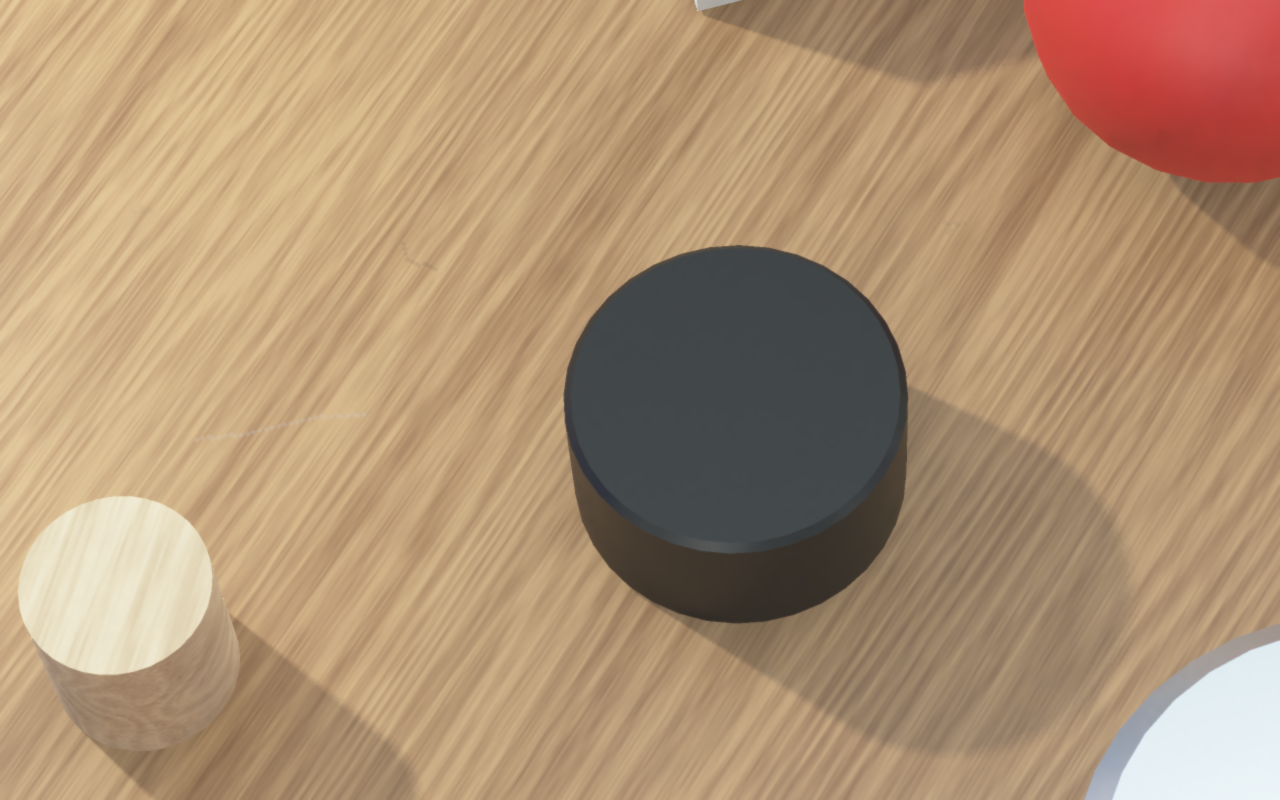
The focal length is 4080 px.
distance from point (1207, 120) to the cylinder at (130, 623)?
Measured in 3D, the distance from point (1207, 120) to the cylinder at (130, 623) is 0.178 m.

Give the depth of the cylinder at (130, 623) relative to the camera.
The camera's distance to the cylinder at (130, 623) comes out to 0.596 m.

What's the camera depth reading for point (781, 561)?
The range from the camera to point (781, 561) is 0.604 m.

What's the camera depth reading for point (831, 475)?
Relative to the camera, point (831, 475) sits at a depth of 0.603 m.

